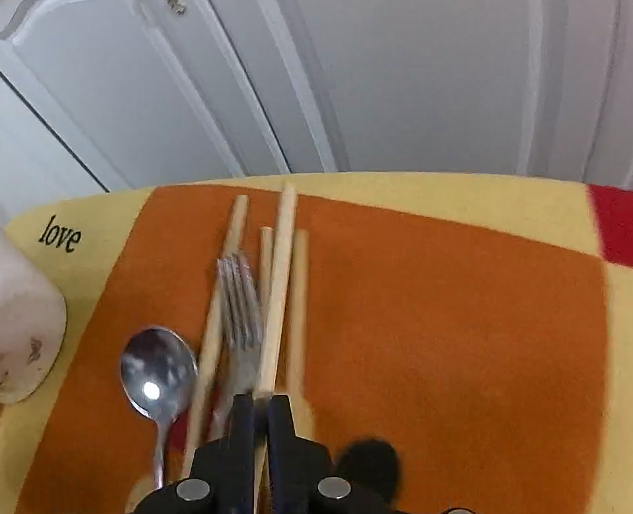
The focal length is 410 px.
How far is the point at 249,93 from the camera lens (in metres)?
0.52

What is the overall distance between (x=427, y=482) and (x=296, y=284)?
101 mm

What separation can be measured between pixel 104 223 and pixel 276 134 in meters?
0.38

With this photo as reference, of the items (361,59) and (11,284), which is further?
(361,59)

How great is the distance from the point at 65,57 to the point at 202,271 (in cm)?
53.6

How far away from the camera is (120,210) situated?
25.5 centimetres

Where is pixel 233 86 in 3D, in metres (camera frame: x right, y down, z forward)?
(-0.104, -0.233, 0.512)

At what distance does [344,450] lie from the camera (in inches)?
5.56

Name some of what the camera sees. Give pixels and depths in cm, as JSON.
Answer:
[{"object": "shiny metal spoon", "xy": [158, 365], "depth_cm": 15.9}, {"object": "white cabinet doors", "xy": [413, 34], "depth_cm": 39.0}, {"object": "silver metal fork", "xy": [237, 312], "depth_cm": 17.8}]

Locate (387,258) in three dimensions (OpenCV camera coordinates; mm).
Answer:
(32, 0, 183)

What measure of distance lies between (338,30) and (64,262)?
14.44 inches

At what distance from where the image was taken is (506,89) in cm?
41.1

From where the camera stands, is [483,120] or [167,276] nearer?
[167,276]

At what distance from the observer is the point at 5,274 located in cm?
16.5

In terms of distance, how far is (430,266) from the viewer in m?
0.18

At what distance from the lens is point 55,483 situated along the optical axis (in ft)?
0.51

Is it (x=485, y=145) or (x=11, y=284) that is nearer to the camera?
(x=11, y=284)

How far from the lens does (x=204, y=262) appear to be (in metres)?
0.21
